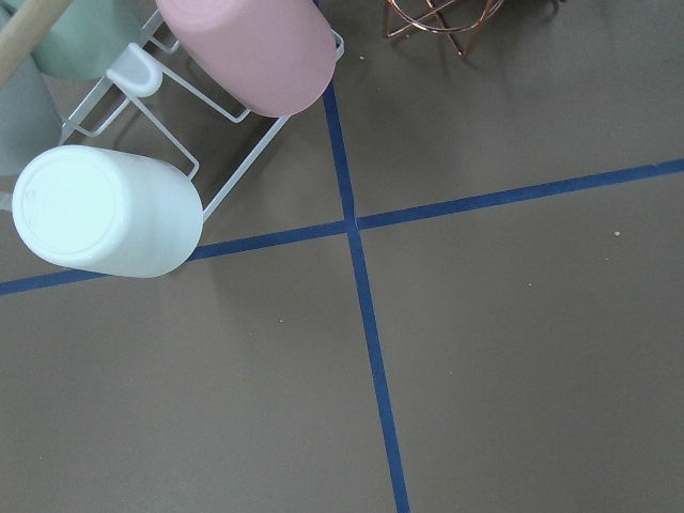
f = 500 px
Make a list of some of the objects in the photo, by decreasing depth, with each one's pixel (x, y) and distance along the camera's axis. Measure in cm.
- gray cup: [30, 124]; 29.3 cm
- green cup: [91, 34]; 28.7 cm
- pink cup: [277, 58]; 26.9 cm
- white wire rack: [137, 74]; 23.4 cm
- white cup: [111, 212]; 23.1 cm

